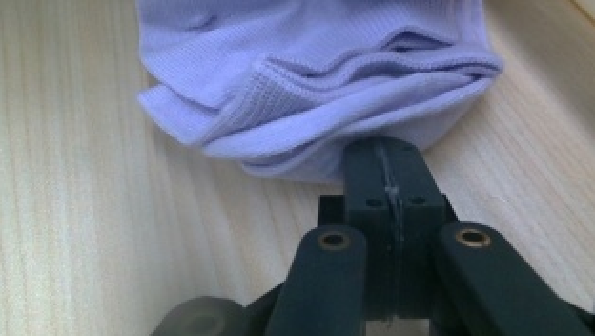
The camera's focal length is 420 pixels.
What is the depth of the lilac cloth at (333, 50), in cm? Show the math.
True size ≈ 8.6 cm
Opposite edges: (142, 50), (491, 50)
Size in pixels = 491 - 142 = 349 px
Distance from the camera = focal length × true size / size in pixels = 420 × 8.6 / 349 = 10.3 cm
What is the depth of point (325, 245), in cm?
6.4
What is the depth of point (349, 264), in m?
0.059
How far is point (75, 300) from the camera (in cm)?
10.9
